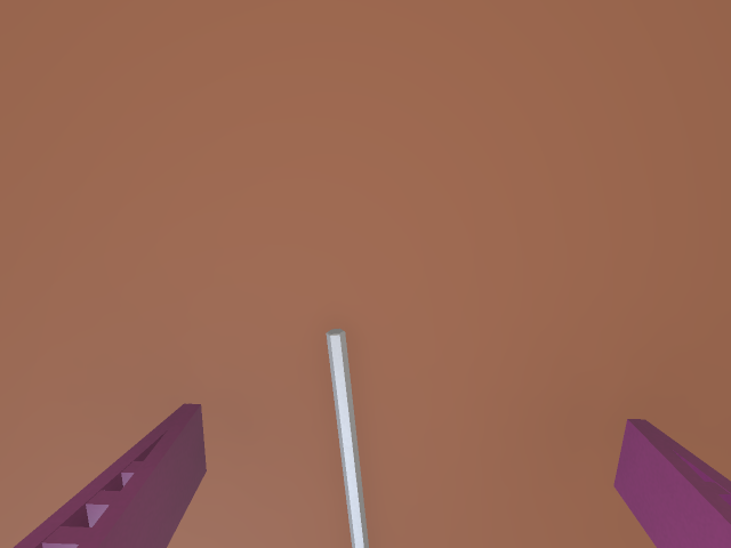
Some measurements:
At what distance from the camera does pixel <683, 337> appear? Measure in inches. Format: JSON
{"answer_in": 4.2}
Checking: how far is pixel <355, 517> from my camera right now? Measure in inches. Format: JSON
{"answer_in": 4.5}
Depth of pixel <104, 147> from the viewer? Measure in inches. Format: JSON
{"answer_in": 3.8}
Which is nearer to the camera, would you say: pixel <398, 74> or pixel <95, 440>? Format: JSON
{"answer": "pixel <398, 74>"}
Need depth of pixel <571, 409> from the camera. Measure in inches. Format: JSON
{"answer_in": 4.4}
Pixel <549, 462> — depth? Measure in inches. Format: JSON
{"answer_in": 4.5}
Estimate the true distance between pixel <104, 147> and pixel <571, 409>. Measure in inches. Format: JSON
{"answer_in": 4.9}
